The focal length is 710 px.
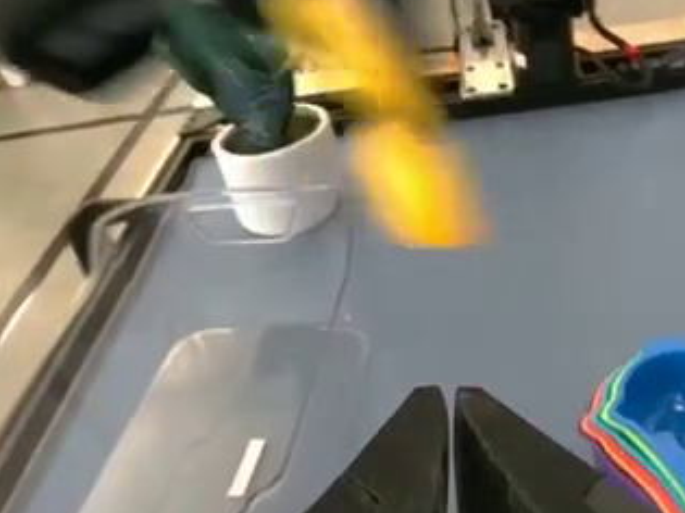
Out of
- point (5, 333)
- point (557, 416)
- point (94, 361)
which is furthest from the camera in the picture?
point (5, 333)

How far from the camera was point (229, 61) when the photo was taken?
19.52 inches

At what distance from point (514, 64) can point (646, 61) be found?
0.123m

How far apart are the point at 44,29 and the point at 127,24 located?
0.88 inches

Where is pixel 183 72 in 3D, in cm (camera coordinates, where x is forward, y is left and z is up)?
(51.0, 11.1, 12.9)

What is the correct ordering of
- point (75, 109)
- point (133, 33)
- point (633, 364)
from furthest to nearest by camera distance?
1. point (75, 109)
2. point (633, 364)
3. point (133, 33)

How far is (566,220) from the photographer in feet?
1.708

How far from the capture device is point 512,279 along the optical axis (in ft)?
1.580

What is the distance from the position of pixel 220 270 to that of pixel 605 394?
0.339m

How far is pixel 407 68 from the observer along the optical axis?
7.69 inches

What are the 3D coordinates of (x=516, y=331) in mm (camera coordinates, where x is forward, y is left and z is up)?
(442, -111, -48)

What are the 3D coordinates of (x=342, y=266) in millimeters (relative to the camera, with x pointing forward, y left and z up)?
(536, -1, -8)

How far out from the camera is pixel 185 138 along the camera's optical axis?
0.758m

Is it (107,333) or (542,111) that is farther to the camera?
(542,111)

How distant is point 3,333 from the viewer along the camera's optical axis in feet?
6.919

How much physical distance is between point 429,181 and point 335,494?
13.8 cm

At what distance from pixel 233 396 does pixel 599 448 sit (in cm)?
23.7

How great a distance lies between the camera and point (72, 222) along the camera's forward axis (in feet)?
2.062

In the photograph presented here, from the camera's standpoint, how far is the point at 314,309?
50.3 centimetres

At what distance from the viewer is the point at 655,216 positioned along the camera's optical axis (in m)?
0.502

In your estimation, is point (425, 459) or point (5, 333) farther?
point (5, 333)

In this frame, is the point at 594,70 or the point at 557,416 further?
the point at 594,70

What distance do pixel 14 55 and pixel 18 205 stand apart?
109.07 inches
